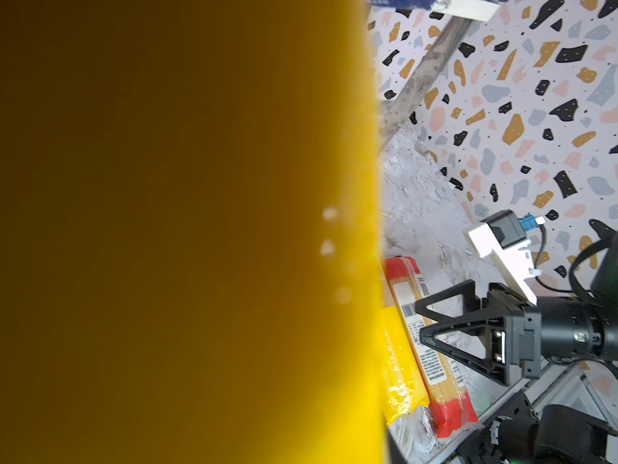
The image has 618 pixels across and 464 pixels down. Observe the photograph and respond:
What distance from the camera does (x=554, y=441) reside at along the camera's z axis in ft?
1.111

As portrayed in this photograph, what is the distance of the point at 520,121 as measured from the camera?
23.90 inches

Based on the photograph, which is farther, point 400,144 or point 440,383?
point 400,144

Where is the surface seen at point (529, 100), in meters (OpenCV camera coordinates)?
(0.492, -0.272, 0.588)

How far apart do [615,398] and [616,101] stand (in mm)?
560

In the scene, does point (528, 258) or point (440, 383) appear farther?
point (440, 383)

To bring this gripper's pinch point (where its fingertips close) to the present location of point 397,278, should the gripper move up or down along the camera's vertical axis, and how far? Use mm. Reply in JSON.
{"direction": "down", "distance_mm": 28}

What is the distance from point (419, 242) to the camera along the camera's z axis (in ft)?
1.902

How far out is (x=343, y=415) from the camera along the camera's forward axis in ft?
0.327

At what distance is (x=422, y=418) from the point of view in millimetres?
410

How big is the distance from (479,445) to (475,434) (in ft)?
0.059

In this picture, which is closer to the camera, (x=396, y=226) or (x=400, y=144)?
(x=396, y=226)

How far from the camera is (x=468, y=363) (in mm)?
247

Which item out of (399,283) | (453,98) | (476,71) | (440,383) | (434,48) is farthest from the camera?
(453,98)

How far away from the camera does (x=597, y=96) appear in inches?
19.60

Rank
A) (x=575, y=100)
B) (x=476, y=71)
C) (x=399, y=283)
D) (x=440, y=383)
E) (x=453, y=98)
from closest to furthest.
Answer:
(x=440, y=383), (x=399, y=283), (x=575, y=100), (x=476, y=71), (x=453, y=98)

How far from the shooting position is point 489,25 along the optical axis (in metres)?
0.632

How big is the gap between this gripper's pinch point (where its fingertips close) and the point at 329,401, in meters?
0.011

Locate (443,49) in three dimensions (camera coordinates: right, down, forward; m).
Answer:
(0.162, -0.203, 0.320)

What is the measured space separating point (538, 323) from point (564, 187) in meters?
0.500

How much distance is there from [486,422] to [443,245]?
1.062ft

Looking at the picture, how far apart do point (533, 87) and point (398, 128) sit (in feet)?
1.374

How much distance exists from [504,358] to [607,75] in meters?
0.585

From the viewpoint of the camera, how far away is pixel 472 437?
16.39 inches

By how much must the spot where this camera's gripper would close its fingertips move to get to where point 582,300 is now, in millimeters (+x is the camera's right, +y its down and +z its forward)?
(273, 9, 162)

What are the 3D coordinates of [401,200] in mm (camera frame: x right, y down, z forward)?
(221, -69, 620)
